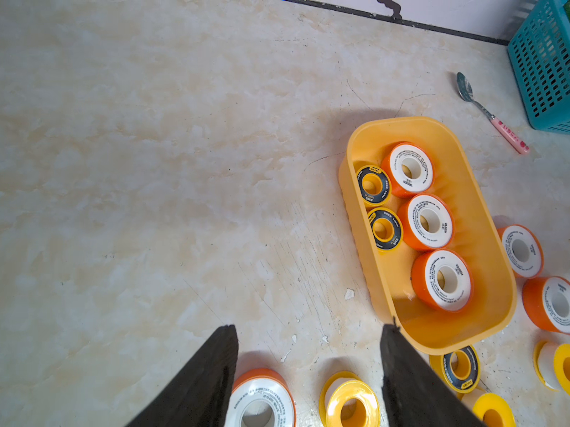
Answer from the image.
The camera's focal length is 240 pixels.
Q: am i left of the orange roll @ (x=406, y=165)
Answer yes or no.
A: yes
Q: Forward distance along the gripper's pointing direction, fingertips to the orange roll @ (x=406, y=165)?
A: 26.7 centimetres
